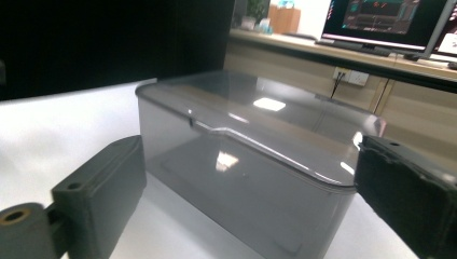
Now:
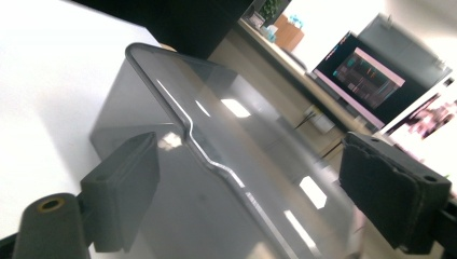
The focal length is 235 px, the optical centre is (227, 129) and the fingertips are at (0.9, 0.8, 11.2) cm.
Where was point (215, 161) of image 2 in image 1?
[217, 128]
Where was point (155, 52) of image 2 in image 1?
[158, 86]
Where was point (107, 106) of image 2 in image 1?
[145, 140]
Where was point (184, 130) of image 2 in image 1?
[189, 119]
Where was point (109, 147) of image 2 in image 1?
[159, 168]
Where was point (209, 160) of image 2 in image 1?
[212, 130]
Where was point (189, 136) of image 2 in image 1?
[194, 123]
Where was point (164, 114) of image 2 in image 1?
[179, 120]
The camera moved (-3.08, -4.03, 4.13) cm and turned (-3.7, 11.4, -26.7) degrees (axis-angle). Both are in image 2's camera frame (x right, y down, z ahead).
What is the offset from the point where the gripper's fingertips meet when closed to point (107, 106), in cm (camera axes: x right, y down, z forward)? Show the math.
Same point in image 1: (145, 140)
Lens distortion: small
Without the rotation = (145, 140) rotated by (3.7, -11.4, 26.7) degrees = (97, 72)
Shift in y = 72 − 106 = -34 px
Pixels from centre = 72 − 129 = -57 px
Depth = (focal length × move down − pixels from centre × move ahead) ÷ shift = (235 × (-4.03) − (-57) × 4.13) ÷ (-34) = (-947.05 − (-235.41)) ÷ (-34) = -711.64 ÷ (-34) = 20.9 cm
Right of the camera = (x − centre x) × depth ÷ focal length = (107 − 227) × 20.9 ÷ 235 = -10.7 cm
Down from the camera = (y − centre y) × depth ÷ focal length = (106 − 129) × 20.9 ÷ 235 = -2.0 cm
From the fingertips = (right, down, depth) − fingertips = (-10.7, -2.0, 20.9) − (0.9, 0.8, 11.2) = (-11.6, -2.8, 9.7) cm
Is that point where the fingertips would close? no
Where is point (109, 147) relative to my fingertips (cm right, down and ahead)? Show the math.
Same point in image 1: (159, 168)
Lens distortion: small
Without the rotation = (159, 168) rotated by (3.7, -11.4, 26.7) degrees = (99, 107)
Shift in y = 107 − 147 = -40 px
Pixels from centre = 107 − 129 = -22 px
Depth = (focal length × move down − pixels from centre × move ahead) ÷ shift = (235 × (-4.03) − (-22) × 4.13) ÷ (-40) = (-947.05 − (-90.86)) ÷ (-40) = -856.19 ÷ (-40) = 21.4 cm
Right of the camera ≈ -10.9 cm
Down from the camera ≈ 1.6 cm
From the fingertips = (right, down, depth) − fingertips = (-10.9, 1.6, 21.4) − (0.9, 0.8, 11.2) = (-11.8, 0.8, 10.2) cm
Is that point where the fingertips would close? no
